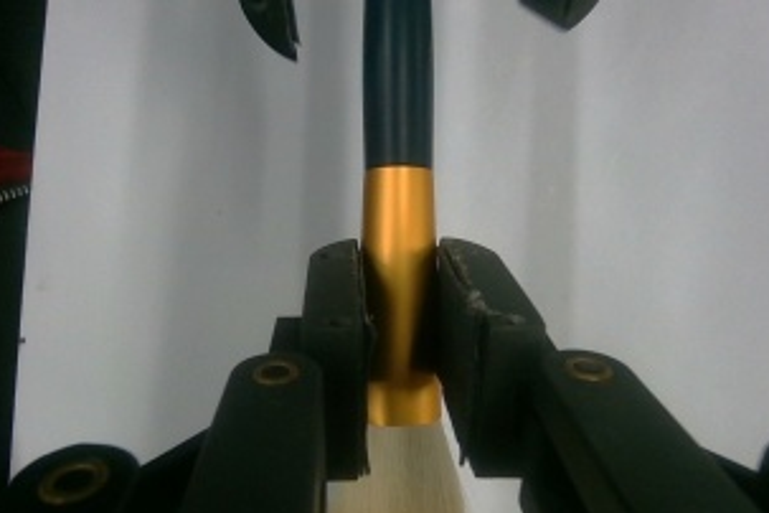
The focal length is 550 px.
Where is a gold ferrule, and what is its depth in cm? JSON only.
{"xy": [399, 186], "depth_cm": 8.6}
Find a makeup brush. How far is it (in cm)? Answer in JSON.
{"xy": [399, 509], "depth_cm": 9.0}
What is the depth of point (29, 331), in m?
0.190
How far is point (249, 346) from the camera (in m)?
0.184
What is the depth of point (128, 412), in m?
0.185
